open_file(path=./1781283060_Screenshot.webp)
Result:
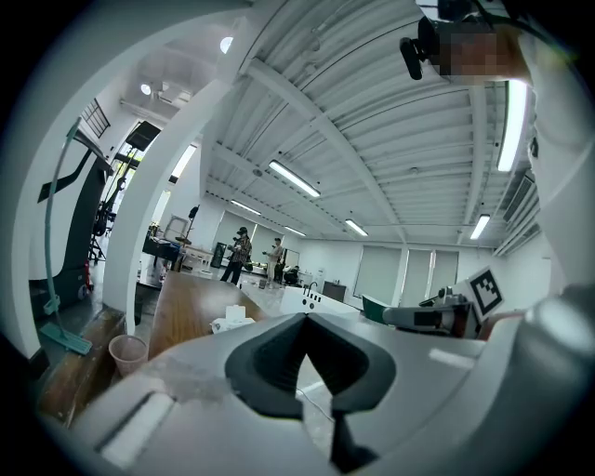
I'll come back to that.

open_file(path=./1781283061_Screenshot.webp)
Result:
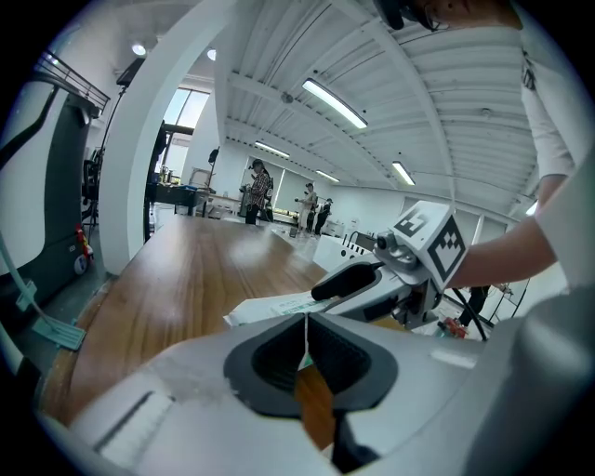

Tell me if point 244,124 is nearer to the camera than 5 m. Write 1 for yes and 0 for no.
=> 1
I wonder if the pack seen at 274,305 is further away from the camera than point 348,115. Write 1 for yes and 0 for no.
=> 0
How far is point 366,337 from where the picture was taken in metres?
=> Approx. 0.07 m
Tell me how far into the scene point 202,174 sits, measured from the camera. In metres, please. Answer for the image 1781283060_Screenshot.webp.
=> Approx. 3.29 m
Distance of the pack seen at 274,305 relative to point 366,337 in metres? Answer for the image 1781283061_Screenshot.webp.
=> Approx. 0.16 m
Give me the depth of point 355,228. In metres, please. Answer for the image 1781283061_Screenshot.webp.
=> Approx. 4.86 m
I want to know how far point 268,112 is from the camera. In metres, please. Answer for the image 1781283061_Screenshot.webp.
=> Approx. 2.51 m
